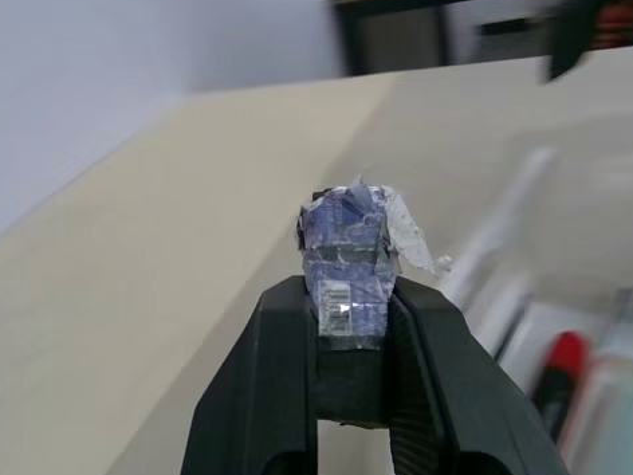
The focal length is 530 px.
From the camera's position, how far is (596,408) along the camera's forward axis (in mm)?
248

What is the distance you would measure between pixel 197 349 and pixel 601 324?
0.830ft

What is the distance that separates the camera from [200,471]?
2.35 inches

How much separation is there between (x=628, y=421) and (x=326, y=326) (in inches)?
8.71

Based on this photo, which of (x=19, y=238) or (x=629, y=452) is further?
(x=19, y=238)

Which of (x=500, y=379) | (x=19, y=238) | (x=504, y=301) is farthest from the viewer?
(x=19, y=238)

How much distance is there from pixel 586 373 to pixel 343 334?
234 mm

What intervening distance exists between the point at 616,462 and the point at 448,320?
0.200 metres

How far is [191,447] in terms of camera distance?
63 mm

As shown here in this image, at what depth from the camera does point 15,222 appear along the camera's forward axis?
2.075ft

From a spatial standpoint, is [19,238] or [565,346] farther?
[19,238]

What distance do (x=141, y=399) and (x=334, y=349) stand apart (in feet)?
0.938

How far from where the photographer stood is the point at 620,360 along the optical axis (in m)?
0.270

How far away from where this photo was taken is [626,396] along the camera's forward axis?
9.85 inches

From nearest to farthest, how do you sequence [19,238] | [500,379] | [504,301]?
[500,379]
[504,301]
[19,238]

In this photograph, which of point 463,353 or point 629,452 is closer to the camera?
point 463,353

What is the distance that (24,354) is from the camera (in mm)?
405

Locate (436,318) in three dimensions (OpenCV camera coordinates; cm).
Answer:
(1.8, 1.2, 7.8)

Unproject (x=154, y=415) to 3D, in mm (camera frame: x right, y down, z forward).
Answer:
(-99, 108, 315)

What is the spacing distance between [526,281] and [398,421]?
28.7 centimetres

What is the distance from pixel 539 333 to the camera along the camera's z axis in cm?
29.8

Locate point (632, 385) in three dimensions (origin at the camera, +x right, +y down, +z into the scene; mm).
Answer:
(154, 73, 255)

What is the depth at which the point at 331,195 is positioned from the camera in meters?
0.098
